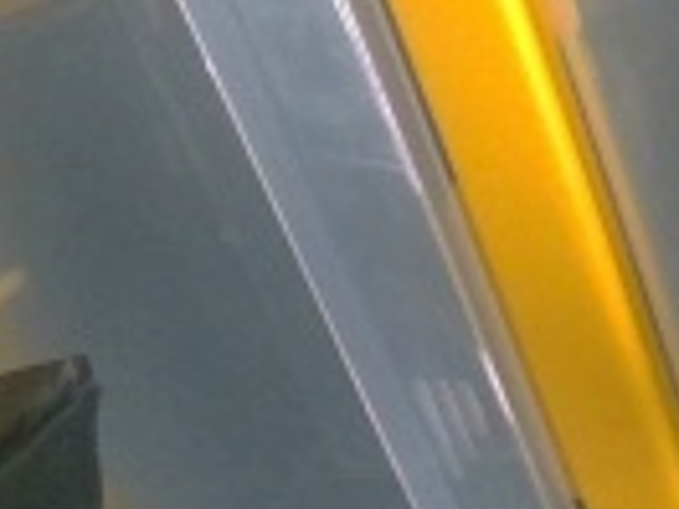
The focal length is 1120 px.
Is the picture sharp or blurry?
Quite blurry
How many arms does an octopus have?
An octopus has eight arms.
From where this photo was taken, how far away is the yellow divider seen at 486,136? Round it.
4 inches.
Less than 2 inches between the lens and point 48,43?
No.
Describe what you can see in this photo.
A blurry close-up shows a shiny yellow bar running diagonally beside a clear, glossy strip, with a grey surface around them and a dark object in the bottom left corner.
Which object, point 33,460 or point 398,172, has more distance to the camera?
Point 398,172.
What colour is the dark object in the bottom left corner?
It is dark grey with some brownish tones.
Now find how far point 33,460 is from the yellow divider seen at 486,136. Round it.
2 inches.
